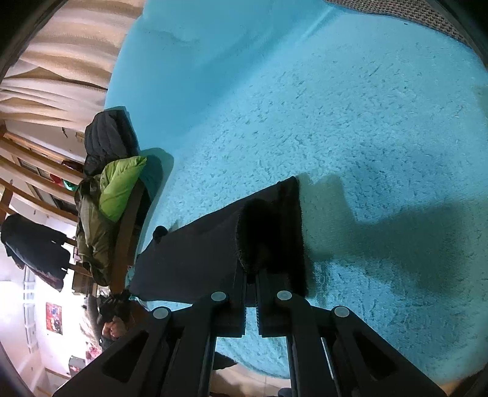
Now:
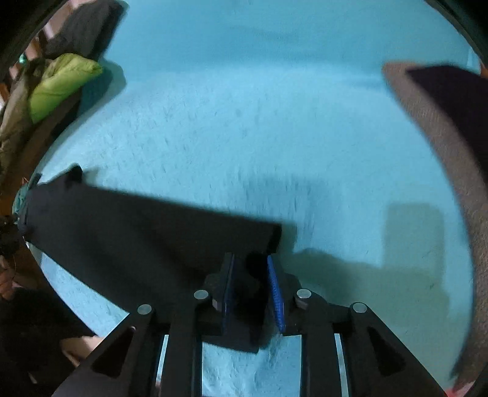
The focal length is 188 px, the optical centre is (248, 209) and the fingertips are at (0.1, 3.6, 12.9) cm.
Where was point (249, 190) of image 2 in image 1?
[269, 169]
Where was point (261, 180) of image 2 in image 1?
[276, 156]
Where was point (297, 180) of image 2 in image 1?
[300, 137]
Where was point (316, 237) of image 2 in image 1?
[329, 168]
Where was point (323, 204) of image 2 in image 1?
[326, 139]
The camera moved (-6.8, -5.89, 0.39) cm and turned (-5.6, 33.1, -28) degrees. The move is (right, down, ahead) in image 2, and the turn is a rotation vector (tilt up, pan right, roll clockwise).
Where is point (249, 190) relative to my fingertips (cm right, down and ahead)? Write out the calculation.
In image 1: (269, 169)
Lens distortion: small
With the camera's turn undone = (269, 169) rotated by (5.6, -33.1, 28) degrees = (182, 134)
Disparity in x = 182 - 249 = -67 px
Pixels from centre = 182 - 248 = -66 px
Depth = (focal length * move right - pixels from centre * move ahead) / disparity = (188 * (-6.8) - (-66) * 0.39) / (-67) = (-1278.4 - (-25.74)) / (-67) = -1252.66 / (-67) = 18.7 cm
Right of the camera = (x - centre x) * depth / focal length = (249 - 248) * 18.7 / 188 = 0.1 cm
Down from the camera = (y - centre y) * depth / focal length = (190 - 209) * 18.7 / 188 = -1.9 cm
From the fingertips = (right, down, depth) - fingertips = (0.1, -1.9, 18.7) - (0.1, 3.6, 12.9) = (0.0, -5.5, 5.8) cm
Would the fingertips close on that exact spot? no
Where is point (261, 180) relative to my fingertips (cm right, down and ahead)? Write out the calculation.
In image 1: (276, 156)
Lens distortion: small
With the camera's turn undone = (276, 156) rotated by (5.6, -33.1, 28) degrees = (196, 126)
Disparity in x = 196 - 261 = -65 px
Pixels from centre = 196 - 248 = -52 px
Depth = (focal length * move right - pixels from centre * move ahead) / disparity = (188 * (-6.8) - (-52) * 0.39) / (-65) = (-1278.4 - (-20.28)) / (-65) = -1258.12 / (-65) = 19.4 cm
Right of the camera = (x - centre x) * depth / focal length = (261 - 248) * 19.4 / 188 = 1.3 cm
Down from the camera = (y - centre y) * depth / focal length = (180 - 209) * 19.4 / 188 = -3.0 cm
From the fingertips = (right, down, depth) - fingertips = (1.3, -3.0, 19.4) - (0.1, 3.6, 12.9) = (1.2, -6.6, 6.5) cm
Would the fingertips close on that exact spot? no
